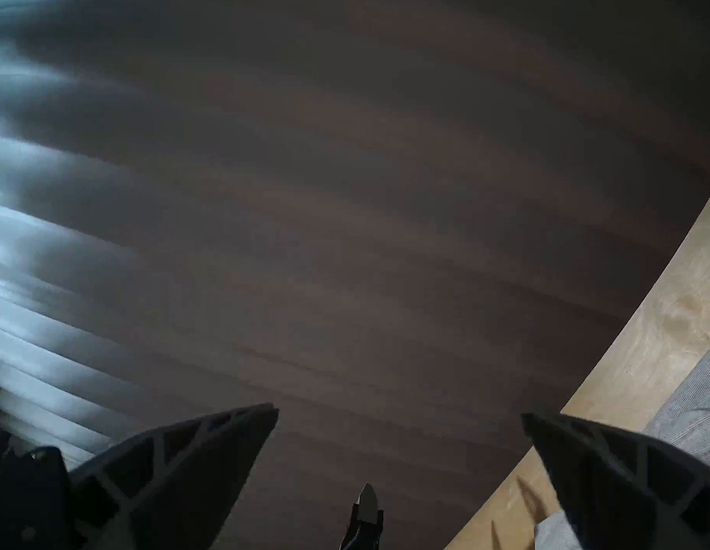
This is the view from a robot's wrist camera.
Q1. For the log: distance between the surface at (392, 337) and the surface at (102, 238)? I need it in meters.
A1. 0.872m

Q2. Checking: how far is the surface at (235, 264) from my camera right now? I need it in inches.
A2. 40.3in

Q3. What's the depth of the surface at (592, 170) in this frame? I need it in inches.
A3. 30.1in

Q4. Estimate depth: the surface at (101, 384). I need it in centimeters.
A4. 136.5cm

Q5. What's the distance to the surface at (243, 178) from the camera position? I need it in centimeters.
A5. 90.8cm

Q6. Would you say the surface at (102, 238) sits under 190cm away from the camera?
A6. yes

